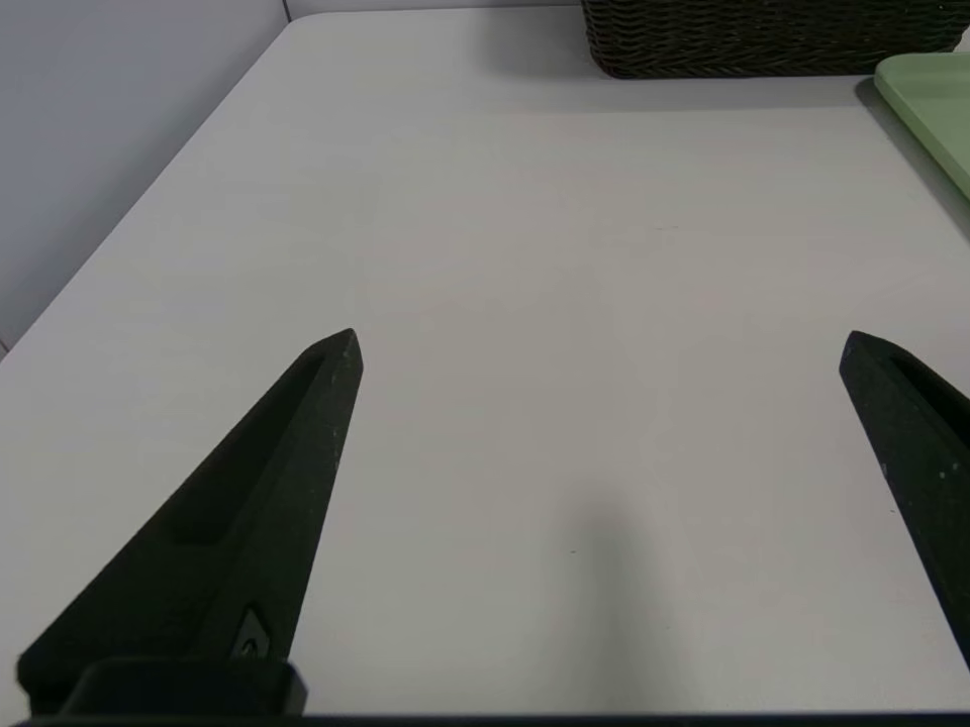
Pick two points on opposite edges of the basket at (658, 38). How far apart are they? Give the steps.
True span ≈ 23.9 cm
Edge pixels: (588, 38), (959, 38)
Apparent span = 959 - 588 = 371 px
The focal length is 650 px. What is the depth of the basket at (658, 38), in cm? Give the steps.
Depth = focal length × true span / apparent span = 650 × 23.9 / 371 = 41.9 cm
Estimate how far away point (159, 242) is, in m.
0.315
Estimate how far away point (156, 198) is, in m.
0.344
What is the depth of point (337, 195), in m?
0.340
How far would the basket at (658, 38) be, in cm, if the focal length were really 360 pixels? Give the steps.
Depth = focal length × true span / apparent span = 360 × 23.9 / 371 = 23.2 cm
